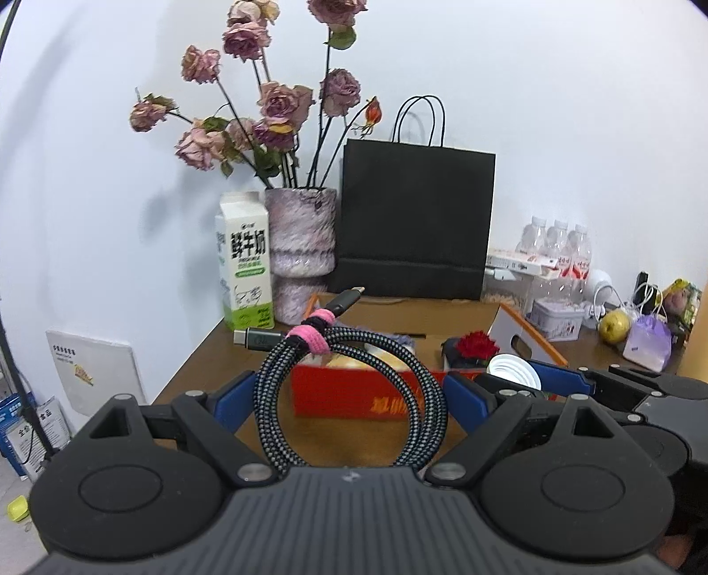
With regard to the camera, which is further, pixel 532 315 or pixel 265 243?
pixel 532 315

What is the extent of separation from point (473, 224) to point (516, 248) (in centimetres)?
20.1

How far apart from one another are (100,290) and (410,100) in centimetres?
86.6

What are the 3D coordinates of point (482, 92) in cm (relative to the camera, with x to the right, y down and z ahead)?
(26.2, -40.8, 54.1)

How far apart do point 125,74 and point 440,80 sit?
72.3 centimetres

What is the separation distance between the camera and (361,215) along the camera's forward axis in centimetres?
52.6

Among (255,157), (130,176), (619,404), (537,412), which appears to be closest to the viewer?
(537,412)

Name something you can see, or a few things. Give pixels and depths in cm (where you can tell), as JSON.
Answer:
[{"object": "coiled braided cable", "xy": [424, 394]}, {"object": "milk carton", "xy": [242, 260], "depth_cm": 49.6}, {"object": "pink strap", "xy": [311, 332], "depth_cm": 15.6}, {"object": "orange cardboard box", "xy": [354, 394], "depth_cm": 33.6}, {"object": "black paper bag", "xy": [414, 226], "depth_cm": 52.7}]

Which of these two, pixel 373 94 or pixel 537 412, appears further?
pixel 373 94

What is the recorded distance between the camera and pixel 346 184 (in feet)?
1.680

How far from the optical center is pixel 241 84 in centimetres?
54.4

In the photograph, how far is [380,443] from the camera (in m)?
0.315

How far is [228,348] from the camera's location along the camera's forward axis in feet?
1.591

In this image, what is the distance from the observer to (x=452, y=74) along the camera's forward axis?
53.2cm

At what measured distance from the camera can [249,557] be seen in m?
0.036

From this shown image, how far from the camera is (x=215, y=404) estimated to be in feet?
0.341

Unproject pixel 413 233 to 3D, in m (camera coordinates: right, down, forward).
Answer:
(0.099, -0.099, 0.531)

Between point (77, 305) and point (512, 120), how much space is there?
119.2cm
